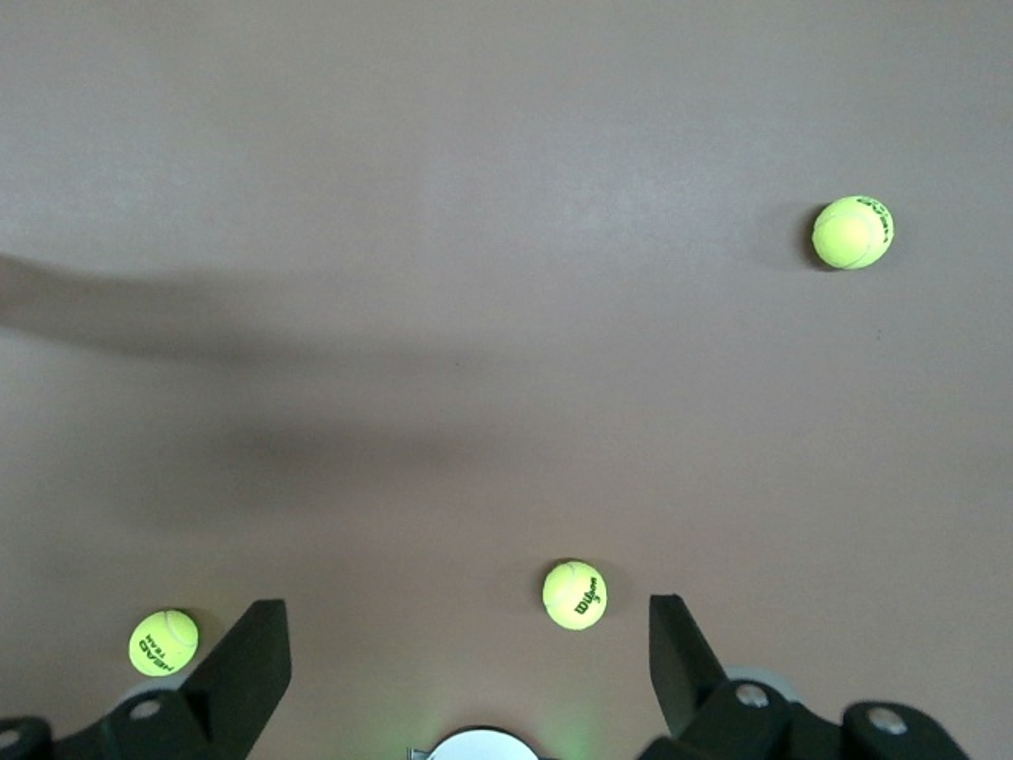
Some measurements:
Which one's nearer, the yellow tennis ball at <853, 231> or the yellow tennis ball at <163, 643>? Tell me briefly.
The yellow tennis ball at <853, 231> is nearer the lens.
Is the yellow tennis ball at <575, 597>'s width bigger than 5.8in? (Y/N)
N
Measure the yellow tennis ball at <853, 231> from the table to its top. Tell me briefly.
Its top is 2.4in up.
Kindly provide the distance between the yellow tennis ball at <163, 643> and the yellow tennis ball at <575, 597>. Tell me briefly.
Around 17.6in.
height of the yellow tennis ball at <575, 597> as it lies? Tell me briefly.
I'd say 2.4in.
